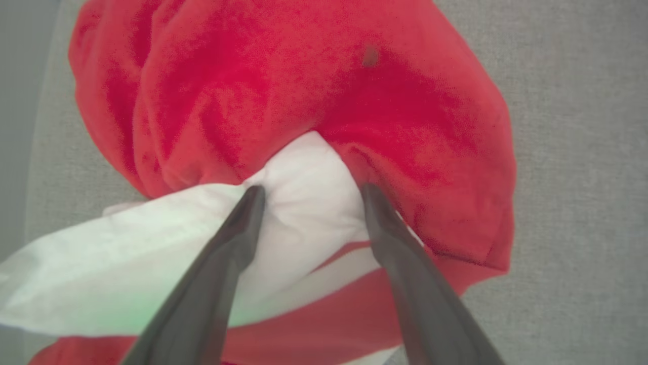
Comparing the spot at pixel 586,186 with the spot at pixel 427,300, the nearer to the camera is the spot at pixel 427,300.
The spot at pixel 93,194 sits 14.4cm from the camera.
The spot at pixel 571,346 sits 11.6cm from the camera.
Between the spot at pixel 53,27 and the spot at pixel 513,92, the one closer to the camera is the spot at pixel 513,92.
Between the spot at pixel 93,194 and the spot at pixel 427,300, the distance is 18.4cm.
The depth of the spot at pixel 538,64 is 12.3cm.
